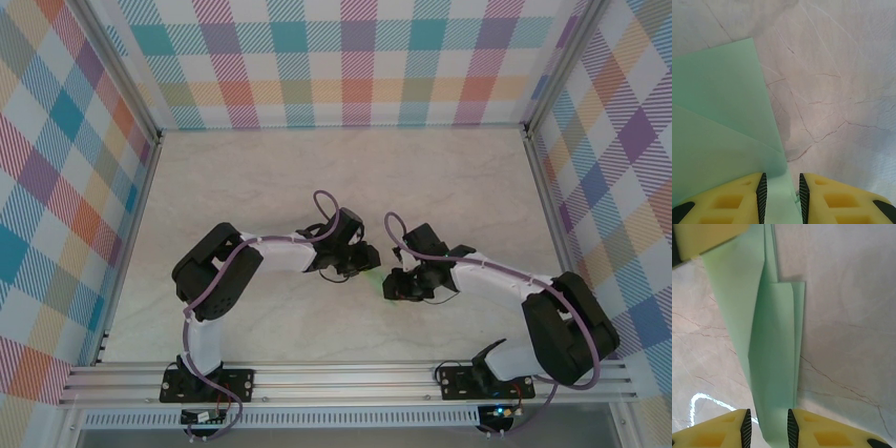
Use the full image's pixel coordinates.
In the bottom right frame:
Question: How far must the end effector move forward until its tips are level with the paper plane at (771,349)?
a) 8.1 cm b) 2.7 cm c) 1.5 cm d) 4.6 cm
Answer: b)

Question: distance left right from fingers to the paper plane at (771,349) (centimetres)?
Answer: Right: 0.1 cm

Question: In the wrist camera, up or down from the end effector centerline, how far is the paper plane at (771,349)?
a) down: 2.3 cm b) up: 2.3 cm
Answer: b)

